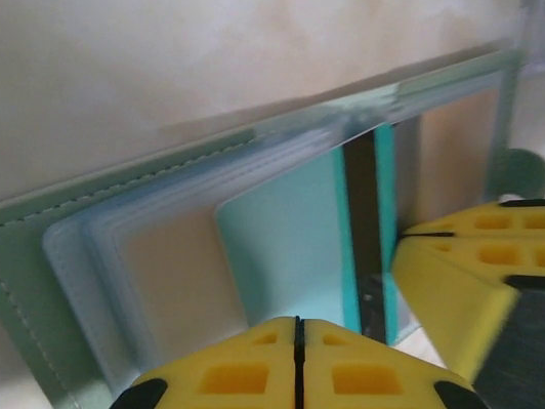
To center the grey-blue card holder near (17, 249) on the gripper's axis, what sideways and vertical motion is required? [millimeters]
left: 52 millimeters and up: 30 millimeters
To center the teal-green card near (284, 249) on the gripper's axis, what sideways and vertical motion is required? [millimeters]
left: 4 millimeters and up: 11 millimeters
From where this photo was taken, how far away is the teal-green card near (284, 249)? [millimeters]
about 107 millimeters
